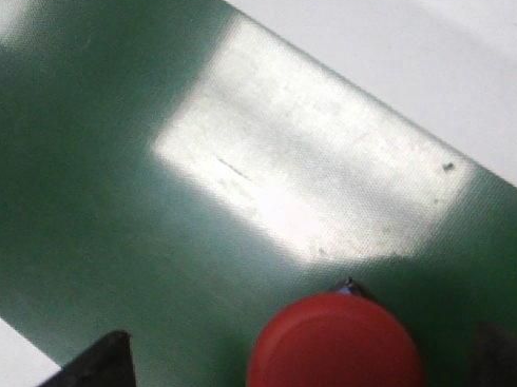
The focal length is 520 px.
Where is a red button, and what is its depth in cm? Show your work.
Position in the image: (336, 373)
Edge pixels: (247, 386), (423, 386)
Size in pixels = 423 - 247 = 176 px
Real size ~ 3.9 cm
Distance = focal length * real size / size in pixels = 520 * 3.9 / 176 = 11.5 cm
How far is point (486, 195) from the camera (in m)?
0.18
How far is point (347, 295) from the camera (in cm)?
11.9
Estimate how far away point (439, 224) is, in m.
0.18
